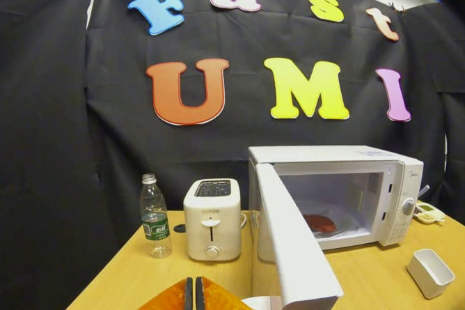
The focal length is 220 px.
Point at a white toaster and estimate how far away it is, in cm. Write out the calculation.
Location: (214, 194)
Endpoints: (185, 219), (240, 219)
Size in the image = 240 - 185 = 55 px
Real size ~ 11.2 cm
Distance = focal length * real size / size in the image = 220 * 11.2 / 55 = 44.8 cm
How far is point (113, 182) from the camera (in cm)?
82.5
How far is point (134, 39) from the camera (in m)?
0.701
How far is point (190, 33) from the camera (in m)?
0.709
